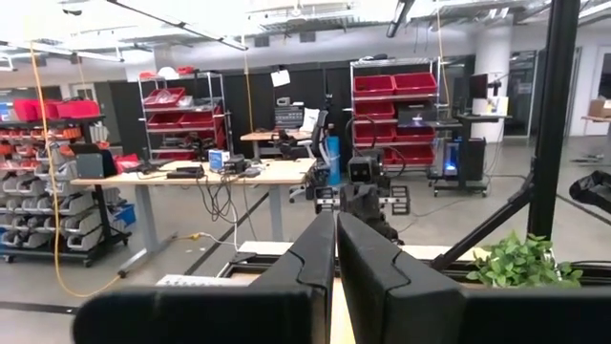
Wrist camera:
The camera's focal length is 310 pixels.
Operator: Determine whether the spot at (560,249) is positioned at a distance of less than 3.6 feet from the camera. Return a boolean.
Robot: False
Operator: From the camera, how far is the spot at (344,57)?
Robot: 16.5 feet
Operator: What is the distance between the spot at (344,57) and the spot at (305,53), measured point to point?
Robot: 2.1 feet
Operator: What's the z-distance of the spot at (419,238) from the camera?
Robot: 9.3 feet
Operator: Which one is closer to the lens, the spot at (594,100) or the spot at (55,145), in this image?
Robot: The spot at (55,145)
Operator: How far into the scene is the spot at (305,53), counting from the camera?
Robot: 16.7 feet
